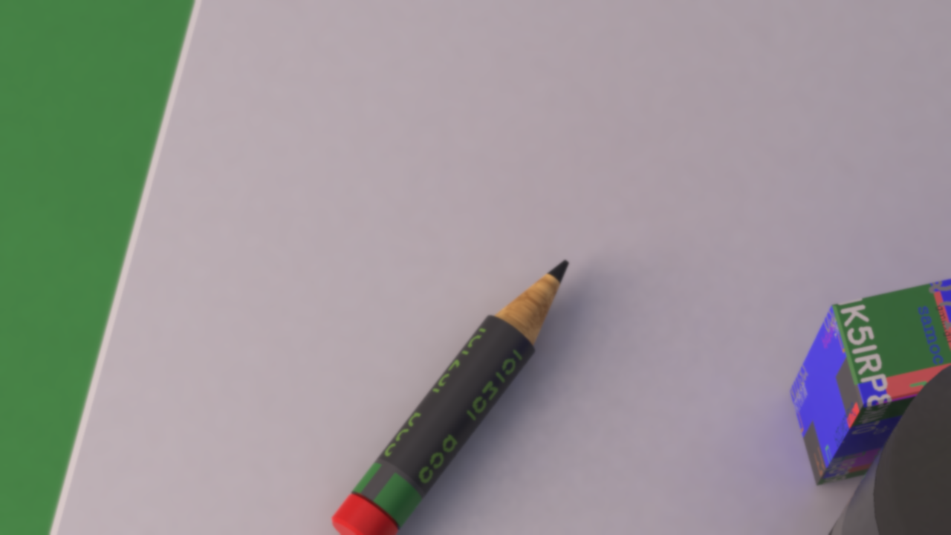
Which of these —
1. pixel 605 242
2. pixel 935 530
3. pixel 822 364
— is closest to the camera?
pixel 935 530

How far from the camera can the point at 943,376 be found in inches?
27.75

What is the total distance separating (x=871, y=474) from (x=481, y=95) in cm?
18.9

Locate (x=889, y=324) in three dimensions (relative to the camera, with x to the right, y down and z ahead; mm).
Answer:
(100, 14, 779)

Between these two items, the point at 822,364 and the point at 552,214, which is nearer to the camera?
the point at 822,364

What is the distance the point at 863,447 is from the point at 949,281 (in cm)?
5.5

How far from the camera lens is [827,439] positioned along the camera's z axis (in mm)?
818

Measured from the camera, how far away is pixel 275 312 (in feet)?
2.797

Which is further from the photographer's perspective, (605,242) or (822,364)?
(605,242)

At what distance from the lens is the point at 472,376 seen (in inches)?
32.80

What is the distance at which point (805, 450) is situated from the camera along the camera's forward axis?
2.779ft

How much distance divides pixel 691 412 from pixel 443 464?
0.225ft

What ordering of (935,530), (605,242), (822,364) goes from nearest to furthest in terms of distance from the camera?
1. (935,530)
2. (822,364)
3. (605,242)

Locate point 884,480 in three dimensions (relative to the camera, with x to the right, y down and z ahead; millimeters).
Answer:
(90, 47, 711)

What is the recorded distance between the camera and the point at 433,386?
0.838 m

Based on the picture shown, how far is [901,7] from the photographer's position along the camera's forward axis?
2.913ft

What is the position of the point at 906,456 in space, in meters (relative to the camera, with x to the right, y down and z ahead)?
(0.093, 0.041, 0.698)

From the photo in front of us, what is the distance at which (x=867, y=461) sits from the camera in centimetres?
83.0

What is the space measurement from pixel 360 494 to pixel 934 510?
187mm

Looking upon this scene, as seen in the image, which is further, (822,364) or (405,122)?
(405,122)

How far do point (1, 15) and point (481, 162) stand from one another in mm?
900

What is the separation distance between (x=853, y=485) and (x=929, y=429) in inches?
6.10

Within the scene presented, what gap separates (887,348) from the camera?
2.548ft
